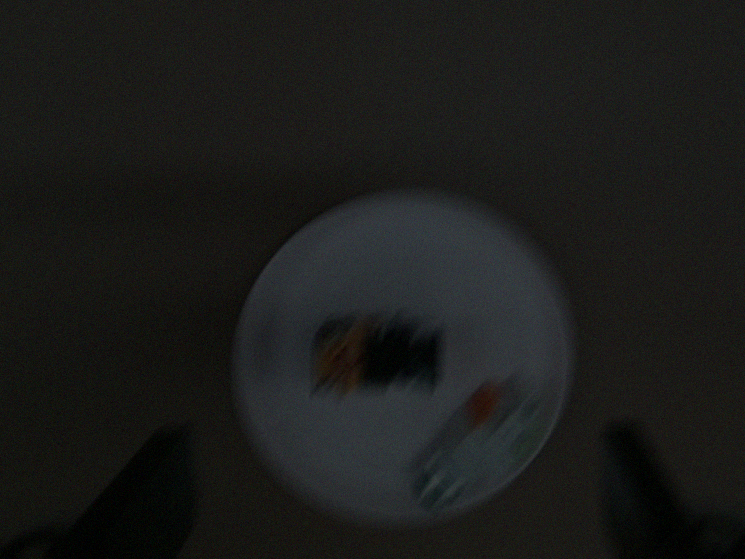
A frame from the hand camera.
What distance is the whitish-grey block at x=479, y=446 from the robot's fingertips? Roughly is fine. roughly 22 centimetres
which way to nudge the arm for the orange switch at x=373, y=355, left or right left
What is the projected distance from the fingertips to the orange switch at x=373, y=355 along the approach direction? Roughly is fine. roughly 20 centimetres
